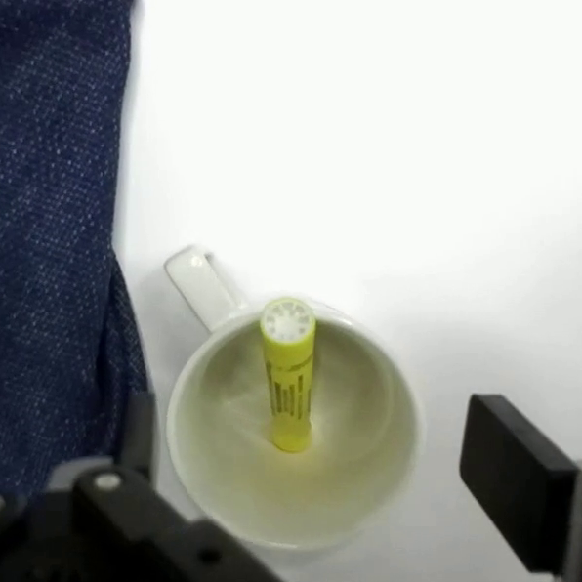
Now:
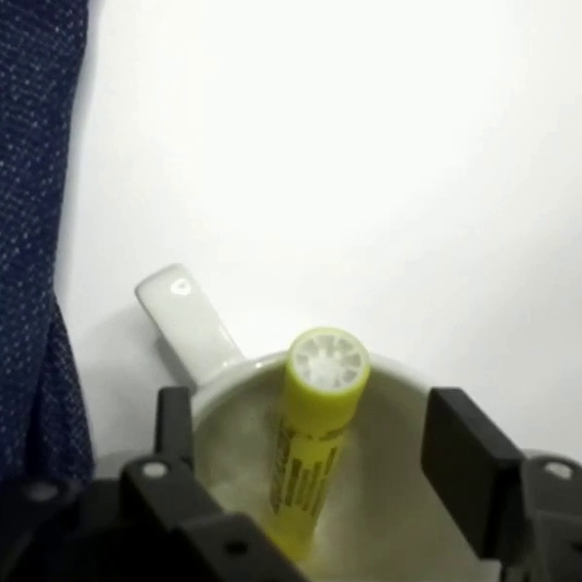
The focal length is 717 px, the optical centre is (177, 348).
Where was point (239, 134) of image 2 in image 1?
[254, 122]
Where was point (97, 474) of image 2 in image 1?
[150, 385]
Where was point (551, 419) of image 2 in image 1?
[504, 344]
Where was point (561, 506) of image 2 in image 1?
on the gripper
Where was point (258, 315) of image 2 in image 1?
[270, 265]
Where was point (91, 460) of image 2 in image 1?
[145, 377]
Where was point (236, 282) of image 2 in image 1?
[253, 240]
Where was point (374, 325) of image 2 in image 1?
[362, 272]
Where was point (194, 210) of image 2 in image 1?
[219, 184]
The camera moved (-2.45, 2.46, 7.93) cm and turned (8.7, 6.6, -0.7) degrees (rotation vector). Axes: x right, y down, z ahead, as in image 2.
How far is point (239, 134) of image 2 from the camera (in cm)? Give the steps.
Match in image 1: (254, 122)
Lens distortion: small
Without the rotation = (254, 122) rotated by (-8.7, -6.6, 0.7) degrees = (172, 239)
Disparity in y = 239 - 134 = 105 px
Pixels from centre = 239 - 348 = -109 px
Depth = (focal length * move down - pixels from centre * move ahead) / disparity = (717 * 2.46 - (-109) * 7.93) / 105 = (1763.82 - (-864.37)) / 105 = 2628.19 / 105 = 25.0 cm
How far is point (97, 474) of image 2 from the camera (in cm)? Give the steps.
Match in image 1: (150, 385)
Lens distortion: small
Without the rotation = (150, 385) rotated by (-8.7, -6.6, 0.7) degrees = (64, 496)
Disparity in x = 64 - 97 = -33 px
Pixels from centre = 64 - 177 = -113 px
Depth = (focal length * move right - pixels from centre * move ahead) / disparity = (717 * (-2.45) - (-113) * 7.93) / (-33) = (-1756.65 - (-896.09)) / (-33) = -860.56 / (-33) = 26.1 cm
